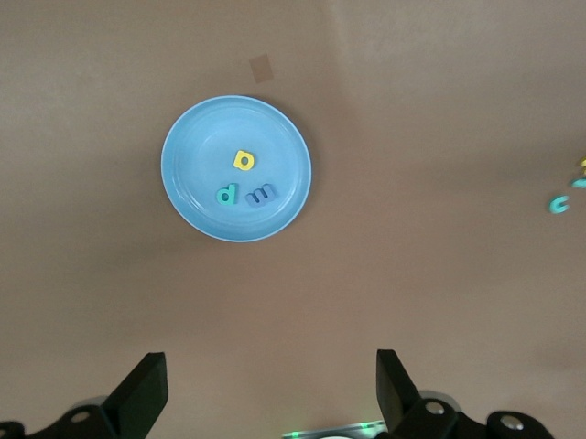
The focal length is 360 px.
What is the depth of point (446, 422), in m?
0.098
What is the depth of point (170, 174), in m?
0.473
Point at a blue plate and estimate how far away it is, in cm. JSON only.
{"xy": [236, 164], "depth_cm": 47.9}
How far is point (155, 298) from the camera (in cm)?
56.6
